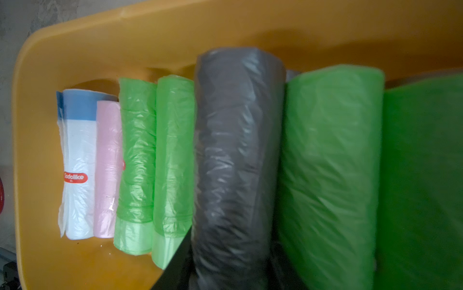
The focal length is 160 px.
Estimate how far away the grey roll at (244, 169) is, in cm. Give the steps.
Physical size ≈ 3.7 cm
Opposite edges: (198, 168), (277, 170)
Size in the image = √((277 - 198)² + (170 - 168)²) = 79 px
Distance = focal length · physical size / size in the image = 160 · 3.7 / 79 = 7.5 cm
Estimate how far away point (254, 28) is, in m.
0.106
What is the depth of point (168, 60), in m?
0.154
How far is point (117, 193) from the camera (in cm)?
16.4
